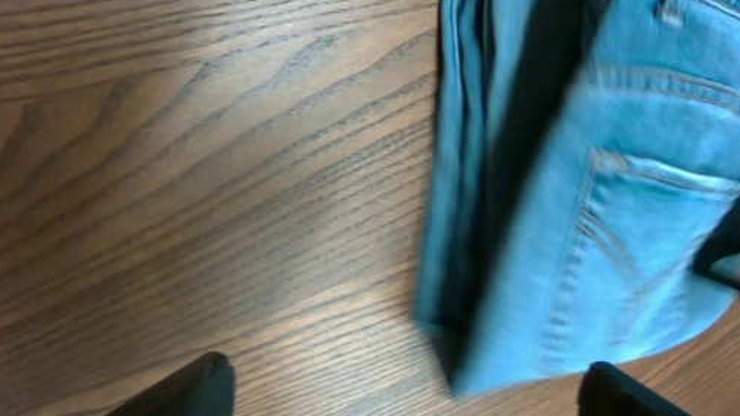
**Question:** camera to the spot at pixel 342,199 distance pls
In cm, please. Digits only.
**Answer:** 23.6

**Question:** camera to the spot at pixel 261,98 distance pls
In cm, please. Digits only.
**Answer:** 21.2

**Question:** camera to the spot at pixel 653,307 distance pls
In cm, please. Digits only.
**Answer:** 30.4

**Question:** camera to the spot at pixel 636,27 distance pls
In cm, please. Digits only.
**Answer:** 24.0

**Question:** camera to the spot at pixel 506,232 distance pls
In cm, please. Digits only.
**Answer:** 26.0

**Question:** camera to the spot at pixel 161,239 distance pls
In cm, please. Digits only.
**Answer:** 21.6

